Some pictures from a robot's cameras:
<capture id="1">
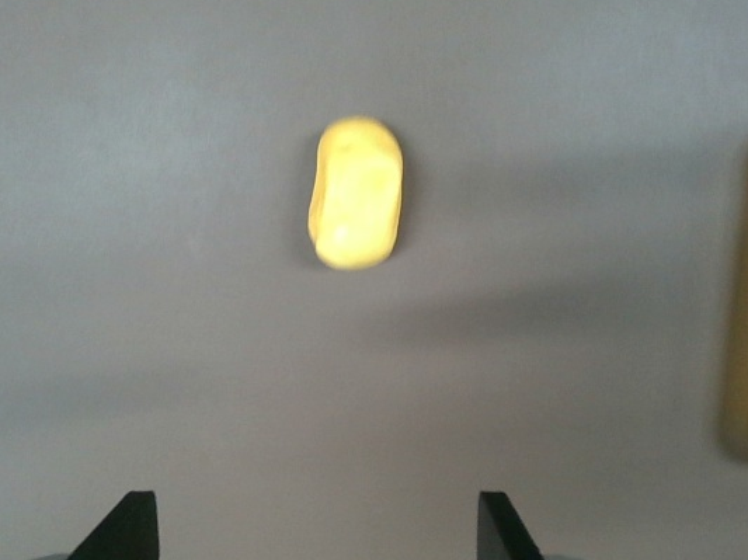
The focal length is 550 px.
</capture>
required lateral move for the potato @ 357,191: right
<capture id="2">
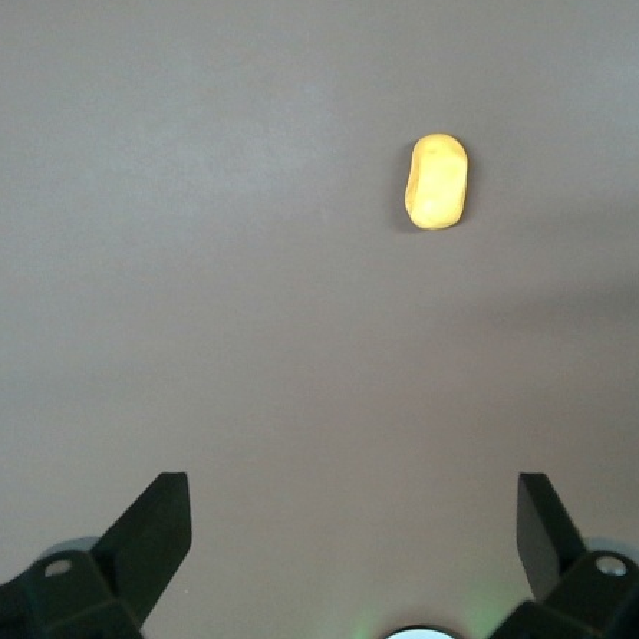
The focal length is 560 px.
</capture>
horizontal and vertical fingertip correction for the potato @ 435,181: 5.4 centimetres right / 14.3 centimetres up
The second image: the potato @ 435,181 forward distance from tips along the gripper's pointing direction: 38.2 centimetres
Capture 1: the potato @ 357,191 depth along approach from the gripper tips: 17.1 centimetres
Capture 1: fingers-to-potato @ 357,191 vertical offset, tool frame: 12.5 centimetres up
